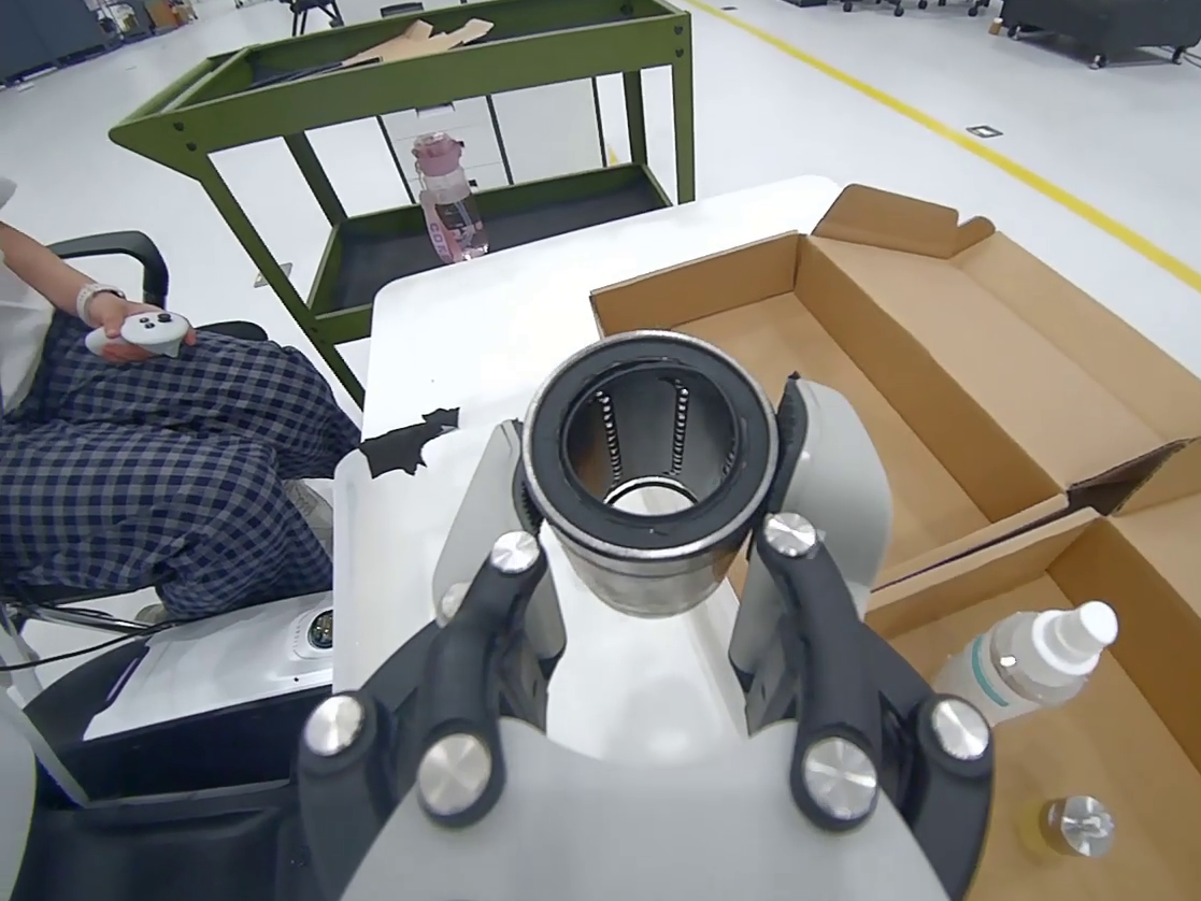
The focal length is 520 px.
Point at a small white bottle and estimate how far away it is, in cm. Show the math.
Location: (1021, 656)
Opposite edges: (1012, 614), (1042, 707)
Apparent size = sqrt((1042 - 1012)**2 + (707 - 614)**2) = 98 px
True size ~ 3.8 cm
Depth = focal length * true size / apparent size = 520 * 3.8 / 98 = 20.2 cm
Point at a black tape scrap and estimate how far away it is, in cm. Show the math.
Location: (415, 441)
Opposite edges: (369, 465), (455, 428)
Apparent size = sqrt((455 - 369)**2 + (465 - 428)**2) = 94 px
True size ~ 6.0 cm
Depth = focal length * true size / apparent size = 520 * 6.0 / 94 = 33.2 cm
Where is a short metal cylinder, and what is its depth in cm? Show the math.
Location: (1078, 824)
Opposite edges: (1076, 796), (1076, 856)
Apparent size = 856 - 796 = 60 px
True size ~ 2.4 cm
Depth = focal length * true size / apparent size = 520 * 2.4 / 60 = 20.8 cm
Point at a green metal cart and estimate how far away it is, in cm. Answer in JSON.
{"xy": [411, 89], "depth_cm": 62.2}
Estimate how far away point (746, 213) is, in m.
0.636
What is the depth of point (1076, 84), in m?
2.328
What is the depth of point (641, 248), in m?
0.609
